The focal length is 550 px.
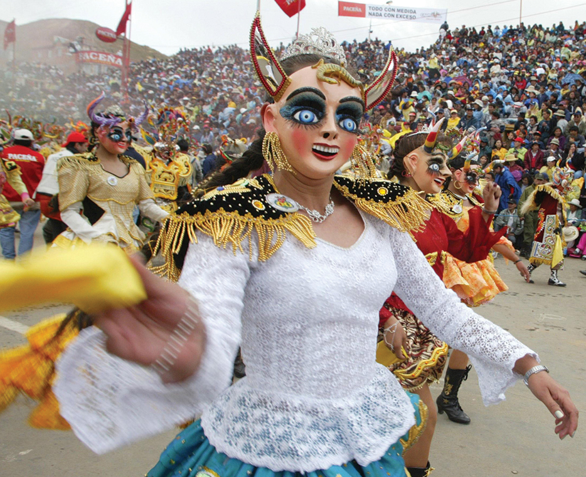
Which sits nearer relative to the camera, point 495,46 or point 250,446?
point 250,446

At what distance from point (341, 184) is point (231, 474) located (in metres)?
0.96

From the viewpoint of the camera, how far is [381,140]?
7.38 m

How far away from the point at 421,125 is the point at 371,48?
24.1 metres

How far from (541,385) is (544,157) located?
442 inches

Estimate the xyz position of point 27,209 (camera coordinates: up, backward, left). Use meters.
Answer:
(0.35, -6.43, 3.12)

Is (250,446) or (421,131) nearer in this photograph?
(250,446)

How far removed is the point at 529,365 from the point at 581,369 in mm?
3504

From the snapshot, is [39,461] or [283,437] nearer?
[283,437]

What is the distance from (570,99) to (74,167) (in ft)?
41.7

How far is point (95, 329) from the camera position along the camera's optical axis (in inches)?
38.0

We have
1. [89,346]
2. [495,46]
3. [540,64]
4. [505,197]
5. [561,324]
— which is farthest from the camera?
[495,46]

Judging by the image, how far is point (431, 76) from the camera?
1913 cm

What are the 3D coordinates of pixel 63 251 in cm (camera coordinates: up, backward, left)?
(-2, -71, 30)

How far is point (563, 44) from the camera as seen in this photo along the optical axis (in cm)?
1834

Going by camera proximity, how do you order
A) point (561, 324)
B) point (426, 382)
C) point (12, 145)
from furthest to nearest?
point (12, 145) → point (561, 324) → point (426, 382)

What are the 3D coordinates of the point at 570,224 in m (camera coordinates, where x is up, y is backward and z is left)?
(0.27, -10.28, -5.22)

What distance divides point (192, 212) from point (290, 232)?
0.27 meters

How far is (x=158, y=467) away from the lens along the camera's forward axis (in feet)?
5.03

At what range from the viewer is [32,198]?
7102 mm

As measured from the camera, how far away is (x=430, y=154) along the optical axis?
3.29 m

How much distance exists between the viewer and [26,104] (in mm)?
3479

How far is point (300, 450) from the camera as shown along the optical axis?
1376mm
